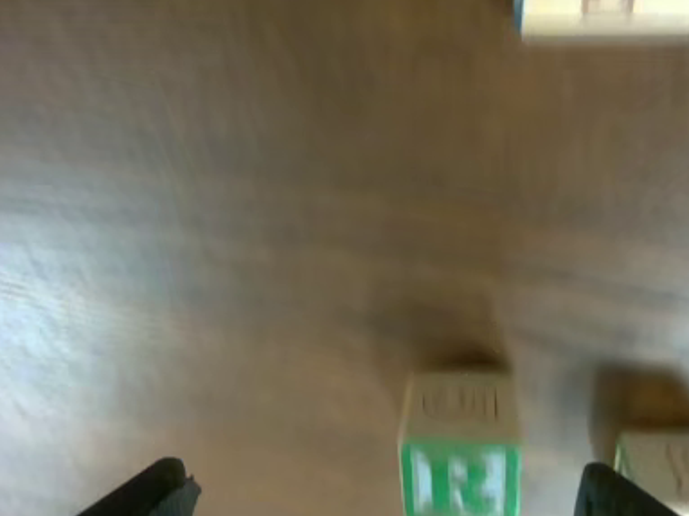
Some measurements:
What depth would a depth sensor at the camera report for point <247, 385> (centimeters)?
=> 18.0 centimeters
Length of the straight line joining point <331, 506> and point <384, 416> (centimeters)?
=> 4.4 centimeters
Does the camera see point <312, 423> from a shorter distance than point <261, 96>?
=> No
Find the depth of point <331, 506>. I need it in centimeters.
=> 19.5 centimeters
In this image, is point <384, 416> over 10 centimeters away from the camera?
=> Yes
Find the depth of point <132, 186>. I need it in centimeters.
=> 16.0 centimeters
